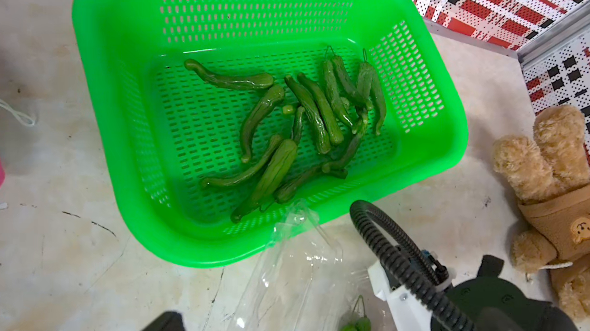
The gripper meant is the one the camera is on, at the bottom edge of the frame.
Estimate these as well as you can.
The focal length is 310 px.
**Which direction, left or right, aligns the end effector with the pepper at pixel (262, 81)?**
Left

**Please report the distance between the fingertips and the green basket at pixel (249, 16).**
13.9 inches

**Would moving the gripper 6 inches in its pointing direction leave it still before the pepper at pixel (262, 81)?**
Yes

